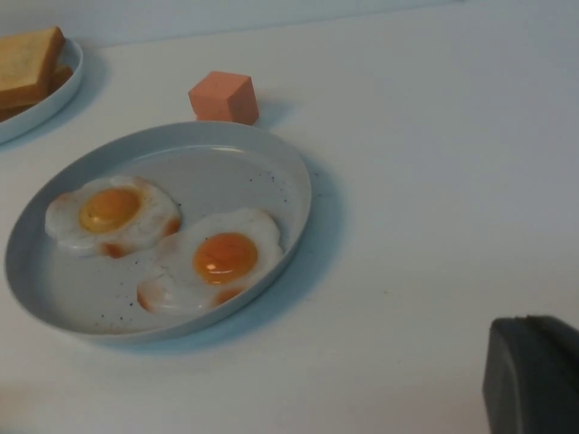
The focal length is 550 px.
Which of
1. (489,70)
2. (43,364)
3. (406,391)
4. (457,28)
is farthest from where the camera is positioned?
(457,28)

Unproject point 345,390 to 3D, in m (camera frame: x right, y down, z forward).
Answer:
(0.026, 0.080, 0.251)

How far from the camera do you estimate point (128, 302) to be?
30.6cm

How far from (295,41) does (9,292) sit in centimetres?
33.4

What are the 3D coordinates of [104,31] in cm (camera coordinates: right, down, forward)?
(-18.6, -18.7, 56.5)

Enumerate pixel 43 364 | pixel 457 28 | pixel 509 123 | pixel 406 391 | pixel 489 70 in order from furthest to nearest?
pixel 457 28 → pixel 489 70 → pixel 509 123 → pixel 43 364 → pixel 406 391

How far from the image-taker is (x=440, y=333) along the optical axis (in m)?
0.27

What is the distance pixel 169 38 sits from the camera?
0.57m

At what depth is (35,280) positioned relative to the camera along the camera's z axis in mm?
325

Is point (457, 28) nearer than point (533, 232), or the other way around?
point (533, 232)

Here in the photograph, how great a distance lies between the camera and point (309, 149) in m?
0.39

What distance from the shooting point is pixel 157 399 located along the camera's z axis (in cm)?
26.3

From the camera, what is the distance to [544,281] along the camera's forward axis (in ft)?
0.91

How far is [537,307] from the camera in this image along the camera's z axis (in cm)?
26.7

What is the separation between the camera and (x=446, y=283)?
0.940ft

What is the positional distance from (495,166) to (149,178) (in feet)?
0.77

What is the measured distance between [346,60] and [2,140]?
29.4 cm

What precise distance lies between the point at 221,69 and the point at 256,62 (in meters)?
0.03

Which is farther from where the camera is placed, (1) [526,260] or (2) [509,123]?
(2) [509,123]

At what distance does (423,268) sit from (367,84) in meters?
0.20

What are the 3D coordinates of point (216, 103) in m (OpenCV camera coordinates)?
(-0.052, -0.082, 0.398)

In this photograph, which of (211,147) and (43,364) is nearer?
(43,364)

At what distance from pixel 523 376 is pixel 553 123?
1.082ft
